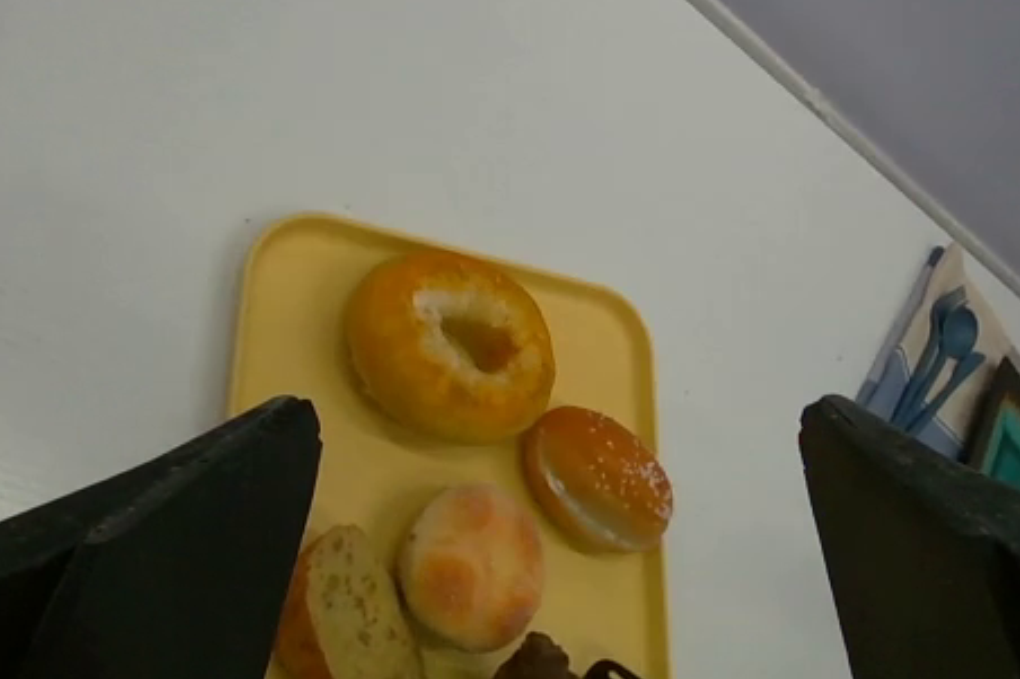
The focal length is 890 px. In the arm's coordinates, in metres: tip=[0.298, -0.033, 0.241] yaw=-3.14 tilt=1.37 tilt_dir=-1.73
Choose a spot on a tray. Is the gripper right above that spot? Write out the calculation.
Tray: pixel (603, 605)
Spot straight below the gripper: (181, 565)
Error right in the picture ≈ 0.194 m
Error up in the picture ≈ -0.002 m
Picture right, in the arm's axes = (cos(yaw), sin(yaw)) = (cos(-3.14), sin(-3.14)) = (-1.000, -0.002)
Picture up, in the arm's axes = (-sin(yaw), cos(yaw)) = (0.002, -1.000)
Move = error right * picture right + error up * picture up = 0.194 * (-1.000, -0.002) + (-0.002) * (0.002, -1.000) = (-0.194, 0.002) m
New position = tip + move = (0.298, -0.033) + (-0.194, 0.002) = (0.104, -0.031) m
Distance to move = sqrt((-0.194)^2 + 0.002^2) = 0.194 m
Lined up (within 0.02 m)? 0.194 >= 0.02, so no
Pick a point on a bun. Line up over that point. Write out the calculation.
Bun: pixel (594, 479)
Spot straight below the gripper: (181, 565)
Error right in the picture ≈ 0.161 m
Error up in the picture ≈ 0.048 m
Picture right, in the arm's axes = (cos(yaw), sin(yaw)) = (cos(-3.14), sin(-3.14)) = (-1.000, -0.002)
Picture up, in the arm's axes = (-sin(yaw), cos(yaw)) = (0.002, -1.000)
Move = error right * picture right + error up * picture up = 0.161 * (-1.000, -0.002) + 0.048 * (0.002, -1.000) = (-0.161, -0.048) m
New position = tip + move = (0.298, -0.033) + (-0.161, -0.048) = (0.137, -0.081) m
Distance to move = sqrt((-0.161)^2 + (-0.048)^2) = 0.168 m
Lined up before moving (within 0.02 m)? 0.168 >= 0.02, so no
